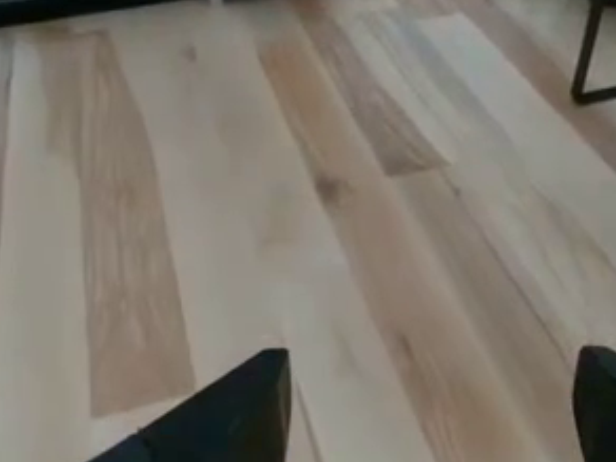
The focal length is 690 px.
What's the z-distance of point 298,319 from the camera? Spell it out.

Thirty-four centimetres.

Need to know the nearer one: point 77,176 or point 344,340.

Point 344,340.

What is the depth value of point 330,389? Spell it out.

Thirty centimetres.

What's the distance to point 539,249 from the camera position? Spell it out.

Thirty-six centimetres.

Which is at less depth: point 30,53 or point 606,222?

Point 606,222.

